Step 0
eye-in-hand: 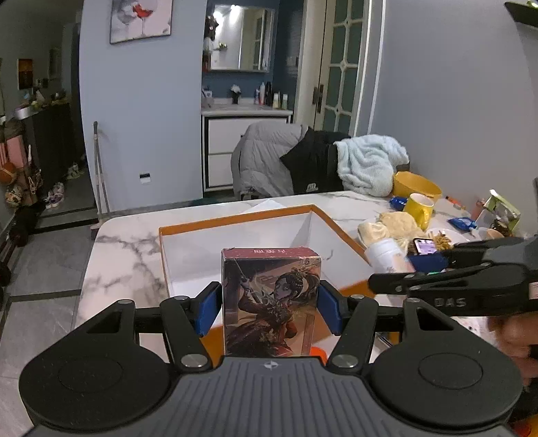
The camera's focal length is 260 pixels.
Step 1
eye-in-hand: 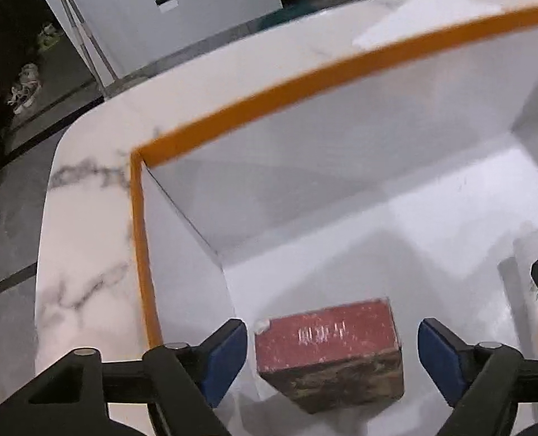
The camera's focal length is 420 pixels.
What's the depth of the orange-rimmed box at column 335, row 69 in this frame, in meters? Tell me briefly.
The orange-rimmed box at column 335, row 69 sits about 0.20 m away.
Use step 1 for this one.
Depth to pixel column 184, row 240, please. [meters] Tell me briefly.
The camera is 0.24 m from pixel column 184, row 240.
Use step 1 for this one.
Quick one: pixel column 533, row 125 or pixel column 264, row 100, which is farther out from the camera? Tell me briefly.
It's pixel column 533, row 125.
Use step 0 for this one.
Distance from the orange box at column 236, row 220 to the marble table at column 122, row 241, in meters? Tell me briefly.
It's about 0.30 m.
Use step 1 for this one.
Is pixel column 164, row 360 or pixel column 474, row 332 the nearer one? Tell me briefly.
Pixel column 164, row 360 is closer to the camera.
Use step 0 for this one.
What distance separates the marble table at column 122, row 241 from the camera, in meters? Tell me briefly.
It's roughly 0.53 m from the lens.
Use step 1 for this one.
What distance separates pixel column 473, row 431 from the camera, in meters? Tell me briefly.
Estimated at 0.06 m.
